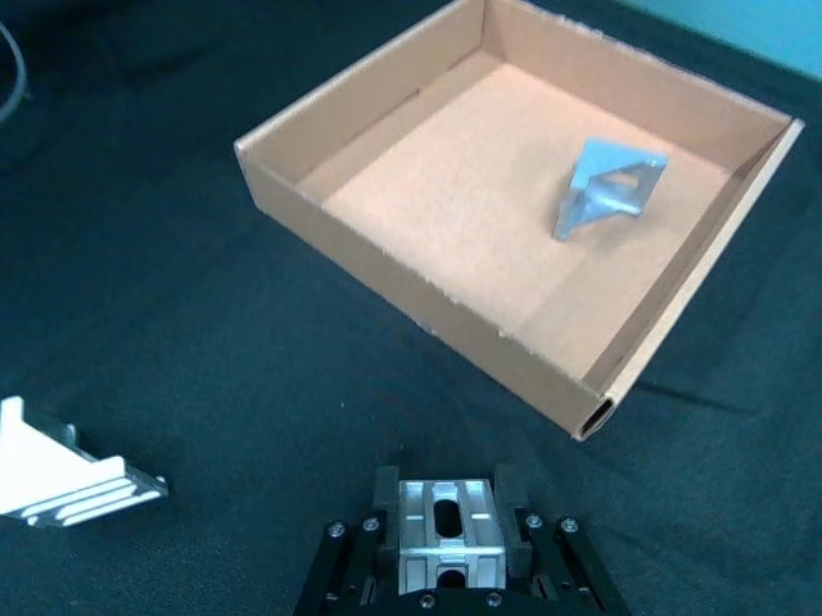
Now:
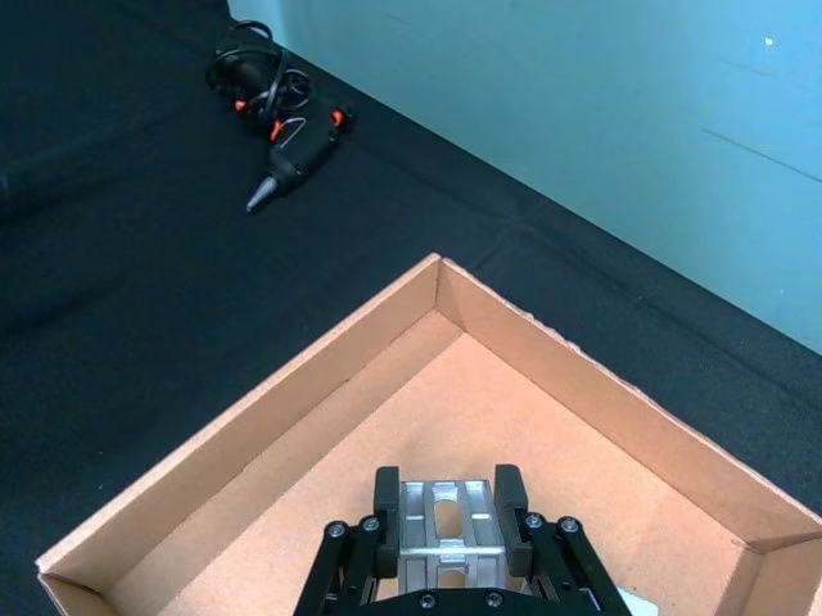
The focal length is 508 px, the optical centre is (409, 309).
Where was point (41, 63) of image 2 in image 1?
out of view
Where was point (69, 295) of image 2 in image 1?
[185, 55]
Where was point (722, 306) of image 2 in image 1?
[715, 42]
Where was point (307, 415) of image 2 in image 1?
[392, 114]
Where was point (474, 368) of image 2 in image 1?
[516, 85]
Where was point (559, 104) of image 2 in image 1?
out of view
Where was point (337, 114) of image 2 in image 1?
out of view
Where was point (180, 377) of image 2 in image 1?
[288, 99]
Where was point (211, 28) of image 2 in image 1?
out of view
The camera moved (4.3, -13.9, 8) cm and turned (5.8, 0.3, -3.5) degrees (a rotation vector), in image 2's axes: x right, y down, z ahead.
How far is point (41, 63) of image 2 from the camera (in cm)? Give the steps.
Match in image 1: out of view, so can't triangulate
Estimated depth ~ 41.6 cm
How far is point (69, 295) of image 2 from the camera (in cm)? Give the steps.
Match in image 1: (185, 55)
Lens distortion: small
Without the rotation = (185, 55) rotated by (-5.8, -0.3, 3.5) degrees = (206, 103)
Parallax in y = 103 - 295 = -192 px
Pixels from centre = 103 - 309 = -206 px
Depth = (focal length * move down - pixels from centre * move ahead) / parallax = (508 * (-13.9) - (-206) * 8) / (-192) = (-7061.2 - (-1648)) / (-192) = -5413.2 / (-192) = 28.2 cm
